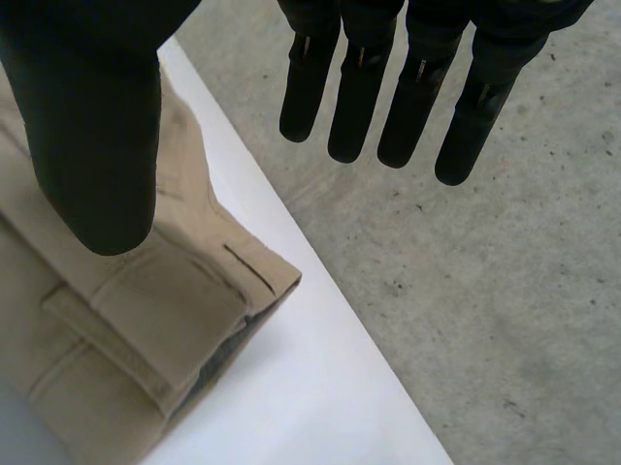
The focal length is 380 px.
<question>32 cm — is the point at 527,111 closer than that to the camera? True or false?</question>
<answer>false</answer>
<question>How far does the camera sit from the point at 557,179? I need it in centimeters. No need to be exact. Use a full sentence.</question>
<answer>Relative to the camera, the point at 557,179 sits at a depth of 48 cm.</answer>
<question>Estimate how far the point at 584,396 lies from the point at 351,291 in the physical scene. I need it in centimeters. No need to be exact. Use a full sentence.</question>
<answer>The Euclidean distance from the point at 351,291 to the point at 584,396 measures 31 cm.</answer>
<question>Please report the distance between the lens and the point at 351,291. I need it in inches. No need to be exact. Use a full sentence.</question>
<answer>In this image, the depth of the point at 351,291 is roughly 23 in.</answer>
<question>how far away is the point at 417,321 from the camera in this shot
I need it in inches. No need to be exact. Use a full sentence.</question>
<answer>The point at 417,321 lies at roughly 21 in from the camera.</answer>
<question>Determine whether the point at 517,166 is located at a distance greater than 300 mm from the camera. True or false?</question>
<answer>true</answer>
